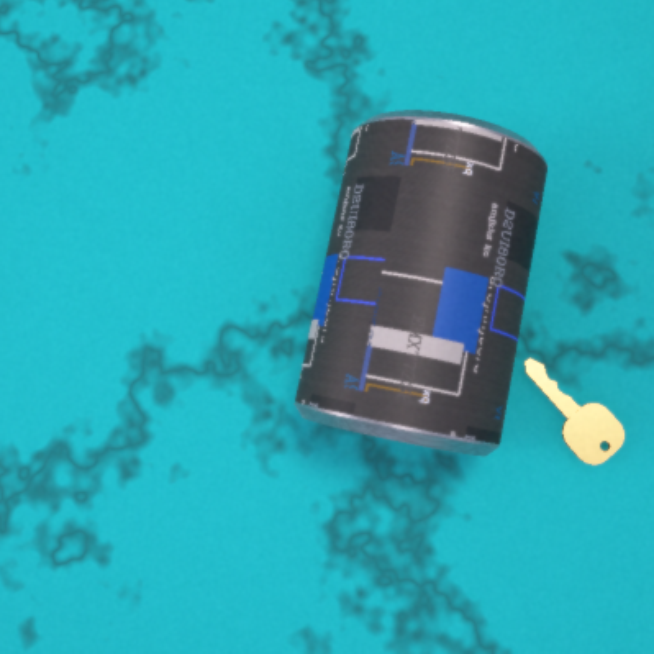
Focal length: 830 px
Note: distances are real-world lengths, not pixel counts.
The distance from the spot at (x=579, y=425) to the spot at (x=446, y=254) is 10.3 cm.
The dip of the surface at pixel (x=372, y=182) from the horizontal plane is 38 deg.
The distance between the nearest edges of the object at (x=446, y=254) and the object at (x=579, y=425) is 1.9 cm.
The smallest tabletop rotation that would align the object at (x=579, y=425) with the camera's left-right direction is 50 deg.
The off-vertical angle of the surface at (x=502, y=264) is 46 deg.
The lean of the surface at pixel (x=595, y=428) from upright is 90 deg.
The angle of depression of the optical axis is 81 deg.
